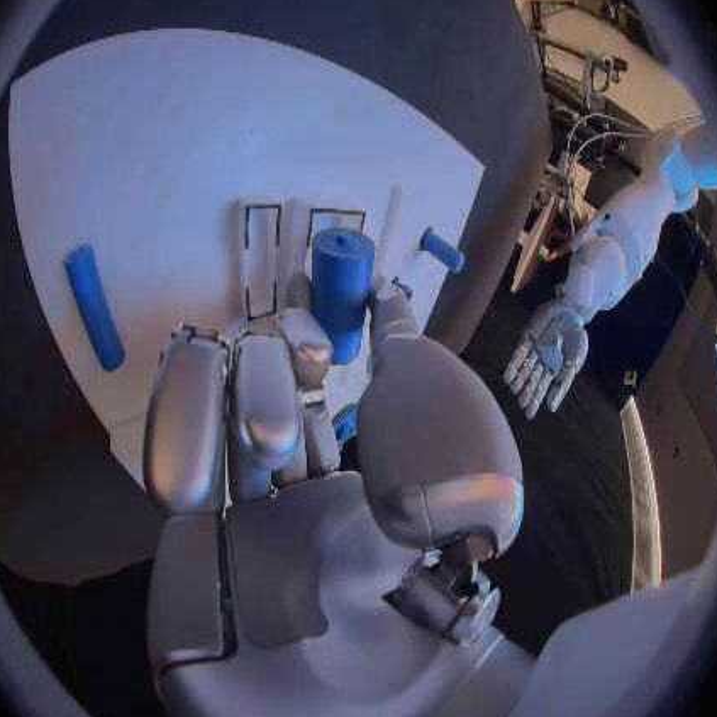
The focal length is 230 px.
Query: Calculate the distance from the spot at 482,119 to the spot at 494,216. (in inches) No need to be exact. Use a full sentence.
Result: The distance of the spot at 482,119 from the spot at 494,216 is about 6 in.
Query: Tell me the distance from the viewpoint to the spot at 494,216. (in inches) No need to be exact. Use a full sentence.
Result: The spot at 494,216 is at a depth of 11 in.
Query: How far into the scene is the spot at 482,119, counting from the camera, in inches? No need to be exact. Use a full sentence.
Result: The camera is separated from the spot at 482,119 by 6 in.
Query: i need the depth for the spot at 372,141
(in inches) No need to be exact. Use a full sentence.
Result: The z-distance from the camera to the spot at 372,141 is 4 in.
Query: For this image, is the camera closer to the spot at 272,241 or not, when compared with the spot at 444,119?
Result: Yes.
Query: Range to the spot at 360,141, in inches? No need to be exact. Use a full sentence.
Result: The spot at 360,141 is at a depth of 4 in.
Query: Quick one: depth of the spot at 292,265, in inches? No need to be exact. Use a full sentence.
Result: From where the picture was taken, the spot at 292,265 is about 5 in away.
